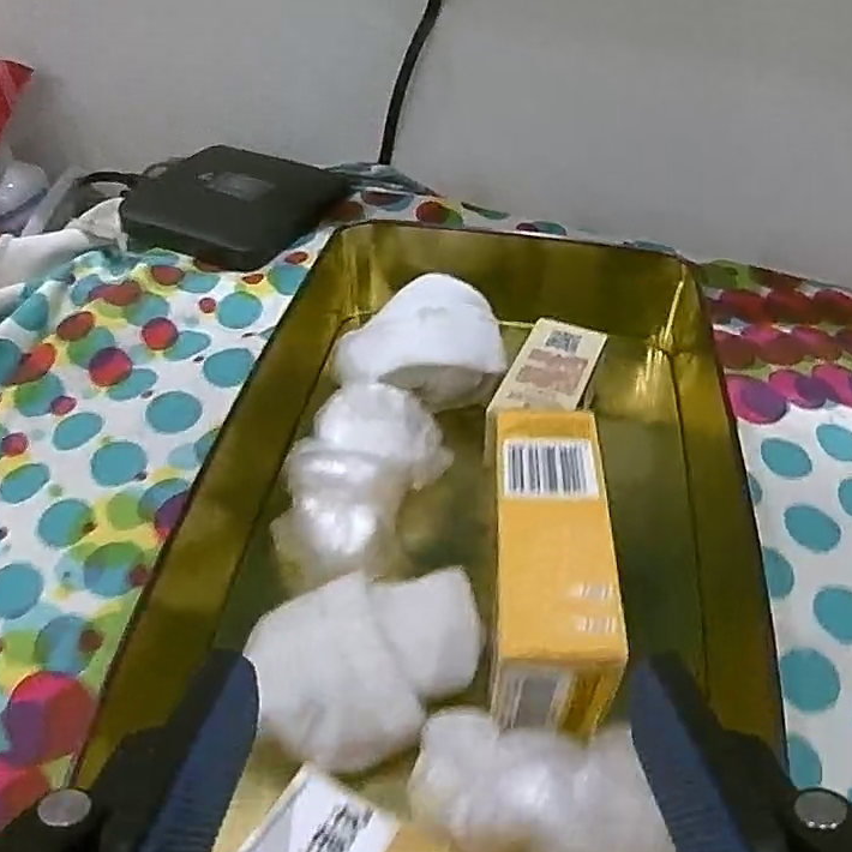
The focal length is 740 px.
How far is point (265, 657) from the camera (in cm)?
18.0
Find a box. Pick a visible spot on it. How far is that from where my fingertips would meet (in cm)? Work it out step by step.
Where the fingertips would meet: pixel (440, 652), depth ≈ 13.1 cm
Box: pixel (557, 585), depth ≈ 17.5 cm
Ahead = object depth - fingertip depth = 17.5 - 13.1 = 4.4 cm
Right of the fingertips ≈ 2.8 cm
Down from the fingertips ≈ -0.5 cm
Total distance = √(ahead² + right² + down²) = √(4.4² + 2.8² + (-0.5)²) = 5.2 cm
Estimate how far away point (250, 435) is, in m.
0.234
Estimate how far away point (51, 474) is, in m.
0.272
